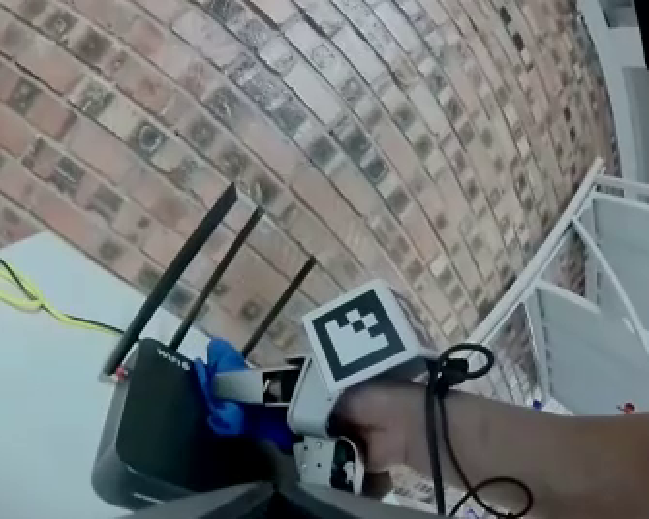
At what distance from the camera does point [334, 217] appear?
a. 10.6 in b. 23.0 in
b.
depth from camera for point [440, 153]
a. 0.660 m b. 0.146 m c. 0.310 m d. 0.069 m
a.
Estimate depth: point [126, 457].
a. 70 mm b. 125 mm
b.
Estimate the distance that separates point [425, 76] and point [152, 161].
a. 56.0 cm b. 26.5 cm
a.
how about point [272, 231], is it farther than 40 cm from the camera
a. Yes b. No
a.
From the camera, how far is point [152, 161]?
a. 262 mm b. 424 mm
b.
